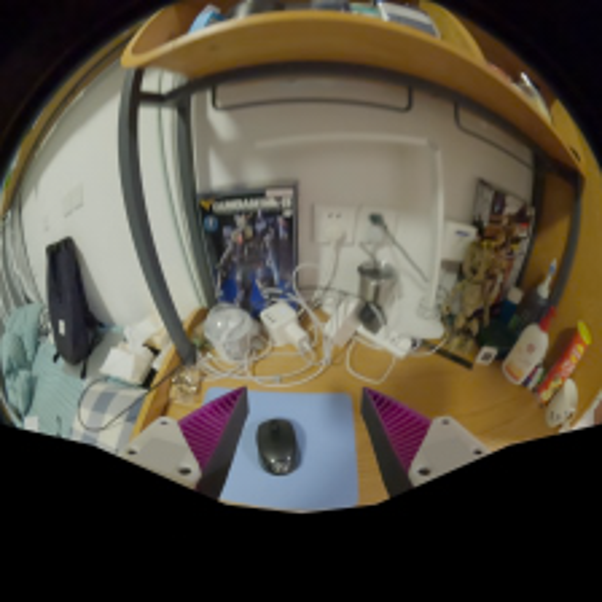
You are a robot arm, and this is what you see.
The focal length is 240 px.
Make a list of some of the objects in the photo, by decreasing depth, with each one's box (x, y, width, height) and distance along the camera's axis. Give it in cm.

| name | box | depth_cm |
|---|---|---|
| white power adapter | [261, 301, 51, 51] | 46.4 |
| metal cup | [357, 261, 41, 45] | 45.5 |
| white power strip | [357, 325, 54, 32] | 43.9 |
| Gundam model box | [199, 183, 99, 134] | 42.6 |
| black computer mouse | [255, 419, 43, 57] | 27.5 |
| blue mouse pad | [220, 390, 137, 121] | 26.6 |

